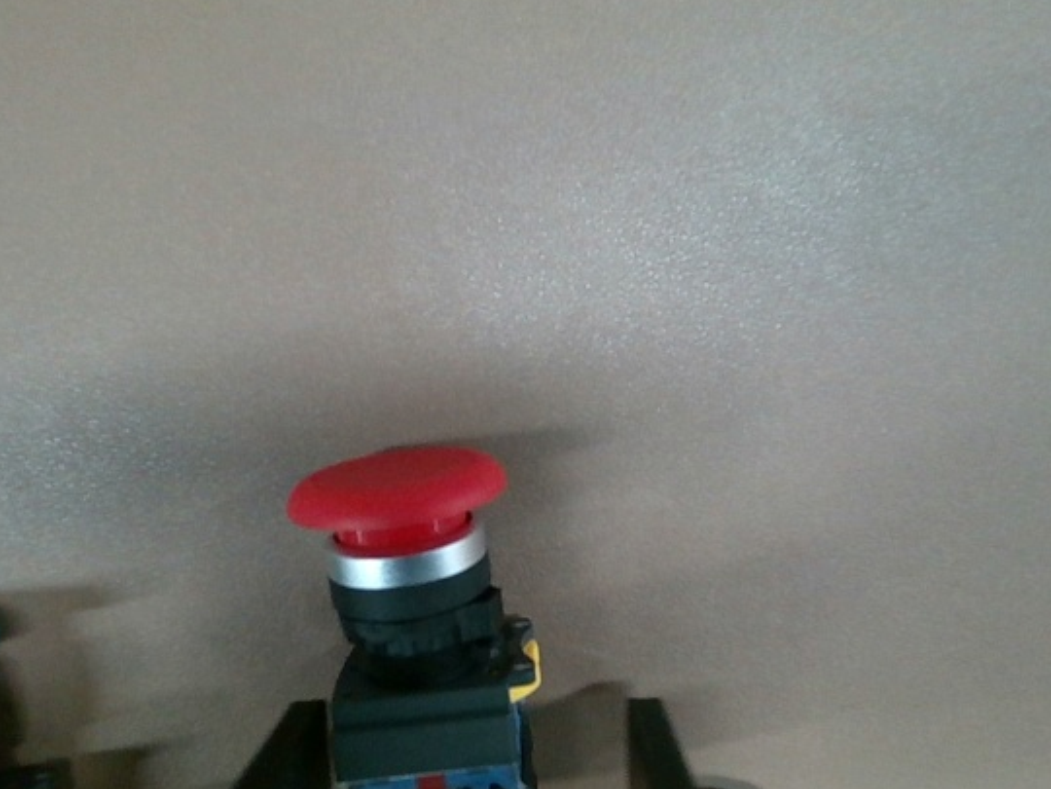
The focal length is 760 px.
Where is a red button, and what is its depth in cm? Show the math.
Position in the image: (398, 501)
Edges: (289, 500), (489, 500)
Size in the image = 489 - 289 = 200 px
True size ≈ 3.6 cm
Depth = focal length · true size / size in the image = 760 · 3.6 / 200 = 13.7 cm
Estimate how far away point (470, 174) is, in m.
0.148
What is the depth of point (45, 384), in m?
0.152
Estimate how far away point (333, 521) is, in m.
0.131
